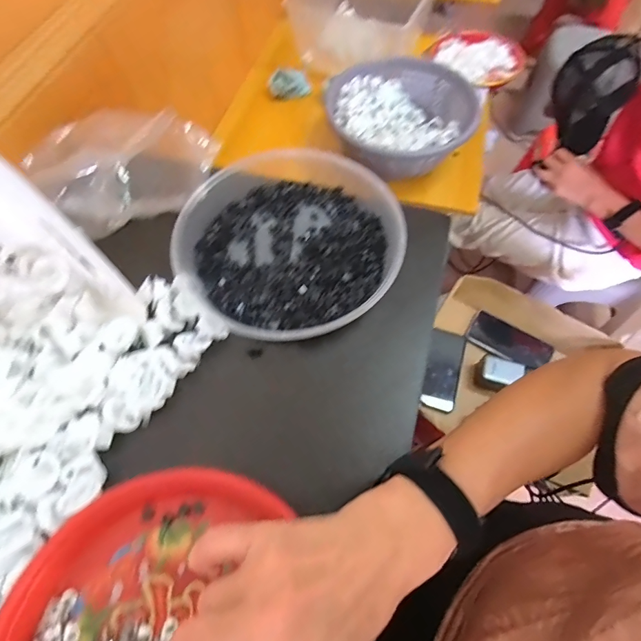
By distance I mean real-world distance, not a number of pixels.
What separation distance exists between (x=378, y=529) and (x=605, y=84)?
1016 mm

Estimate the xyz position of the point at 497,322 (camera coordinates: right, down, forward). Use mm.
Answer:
(373, 5, 816)

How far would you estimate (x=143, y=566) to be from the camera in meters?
0.299

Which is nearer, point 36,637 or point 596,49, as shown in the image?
point 36,637

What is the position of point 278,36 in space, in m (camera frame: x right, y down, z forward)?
(-0.112, -0.754, 1.025)

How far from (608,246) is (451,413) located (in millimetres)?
492

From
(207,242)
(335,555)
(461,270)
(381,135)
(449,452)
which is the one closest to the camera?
(335,555)

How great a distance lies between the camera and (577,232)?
88.0cm

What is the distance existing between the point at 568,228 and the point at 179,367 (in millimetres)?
921

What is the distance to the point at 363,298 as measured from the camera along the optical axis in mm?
377

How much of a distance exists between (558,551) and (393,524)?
0.664 feet

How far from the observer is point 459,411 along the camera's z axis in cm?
73.2

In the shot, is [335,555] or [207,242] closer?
[335,555]

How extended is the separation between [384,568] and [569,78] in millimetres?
971

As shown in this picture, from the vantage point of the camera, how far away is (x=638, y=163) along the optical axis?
0.726m

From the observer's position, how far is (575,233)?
2.896 ft

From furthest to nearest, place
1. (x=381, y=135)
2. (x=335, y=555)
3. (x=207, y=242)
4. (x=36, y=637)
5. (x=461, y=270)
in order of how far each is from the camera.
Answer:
(x=461, y=270), (x=381, y=135), (x=207, y=242), (x=36, y=637), (x=335, y=555)

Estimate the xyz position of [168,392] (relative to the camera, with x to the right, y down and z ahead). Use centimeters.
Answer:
(-13.8, 6.5, 35.1)

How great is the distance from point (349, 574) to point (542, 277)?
0.945 metres

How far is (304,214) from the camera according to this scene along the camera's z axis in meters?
0.447

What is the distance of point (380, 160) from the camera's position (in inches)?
28.87

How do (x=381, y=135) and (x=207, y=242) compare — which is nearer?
(x=207, y=242)

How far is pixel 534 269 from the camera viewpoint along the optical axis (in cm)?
94.9
